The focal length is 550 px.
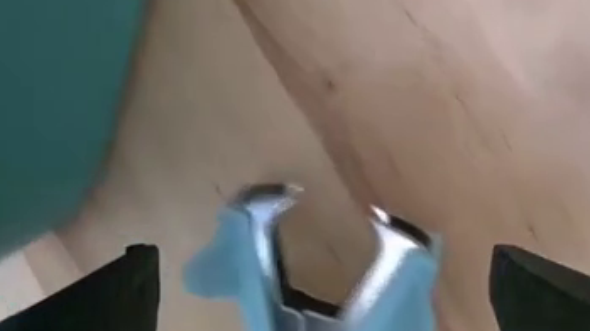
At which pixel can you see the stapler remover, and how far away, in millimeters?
(311,313), 124 millimeters

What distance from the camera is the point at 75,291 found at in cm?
8.1

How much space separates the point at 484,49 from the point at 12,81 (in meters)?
0.101

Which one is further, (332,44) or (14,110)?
(332,44)

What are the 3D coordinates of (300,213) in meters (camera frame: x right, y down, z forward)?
(0.001, 0.012, 0.140)

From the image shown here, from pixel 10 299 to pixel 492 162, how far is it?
142 mm

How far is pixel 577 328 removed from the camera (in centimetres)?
8.1

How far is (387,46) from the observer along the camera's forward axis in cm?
13.2

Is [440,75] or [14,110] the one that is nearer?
[14,110]

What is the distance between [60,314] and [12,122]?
51mm

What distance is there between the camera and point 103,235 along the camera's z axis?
0.153m

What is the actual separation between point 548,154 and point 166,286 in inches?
4.06

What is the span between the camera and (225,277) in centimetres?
12.7

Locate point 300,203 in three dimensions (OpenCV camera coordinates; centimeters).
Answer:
(0.1, 1.0, 14.0)

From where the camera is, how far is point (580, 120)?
4.89 inches

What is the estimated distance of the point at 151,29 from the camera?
14.5cm

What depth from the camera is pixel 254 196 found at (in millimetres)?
121
